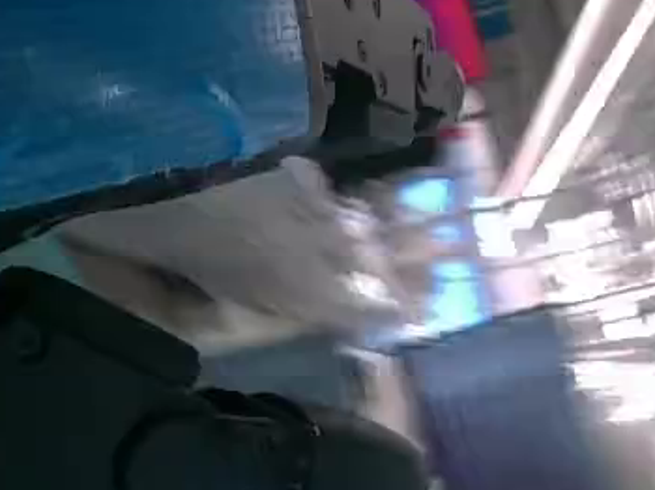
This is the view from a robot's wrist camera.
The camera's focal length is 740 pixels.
**Question:** What's the distance to the point at (478, 180) from the camera position? Give it in meters. Number only.
**Answer:** 5.11

**Question:** how far away is the point at (508, 427) from the point at (569, 259)
Give it in meters. Number only.
**Answer:** 3.56

**Question:** How far from the point at (567, 277) is the point at (549, 186)? Give it in meters. Number only.
**Answer:** 0.65

**Question:** What is the distance between the camera and the point at (549, 186)? Give it in meters. Number only.
**Answer:** 5.11

**Question:** please estimate depth for the point at (536, 275)
Give it in meters. Number only.
**Answer:** 5.00

**Question:** Tell me if the point at (549, 464) is nearer to the camera than 3.2 m. Return a boolean.
**Answer:** True

**Question:** Is the camera more than 11 m away from the point at (569, 259)? Return a boolean.
**Answer:** False

**Question:** How far is the point at (567, 277) from where the picture was taken? Give it in meters. Number only.
**Answer:** 4.97

